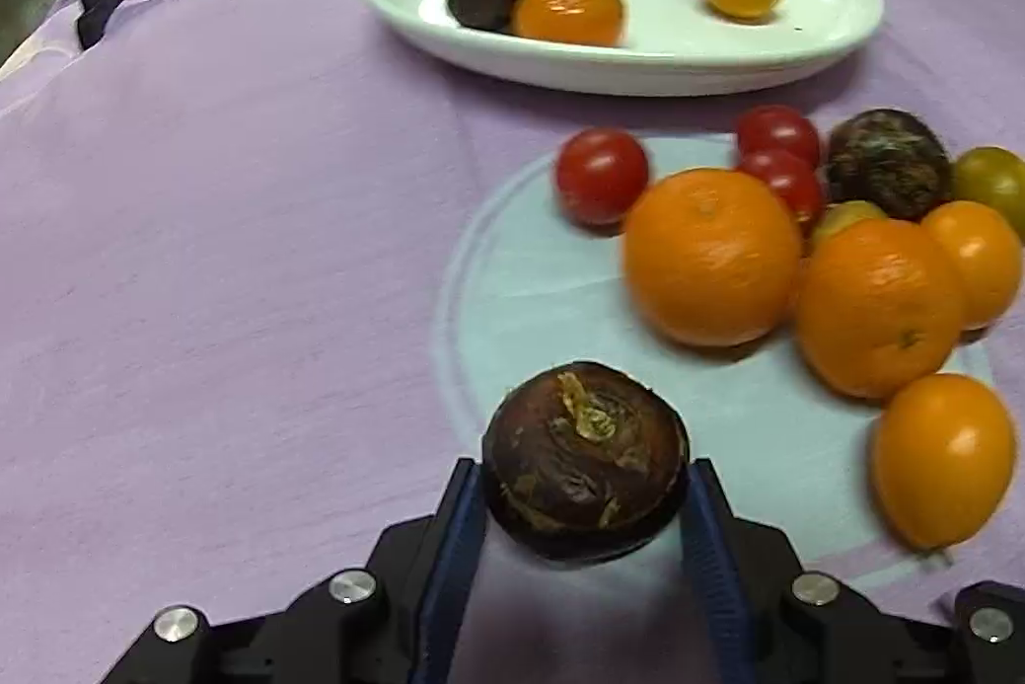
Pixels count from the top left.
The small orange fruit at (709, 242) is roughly 4.3 cm across.
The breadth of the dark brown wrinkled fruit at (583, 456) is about 4.0 cm.
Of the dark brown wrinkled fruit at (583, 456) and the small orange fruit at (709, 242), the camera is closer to the dark brown wrinkled fruit.
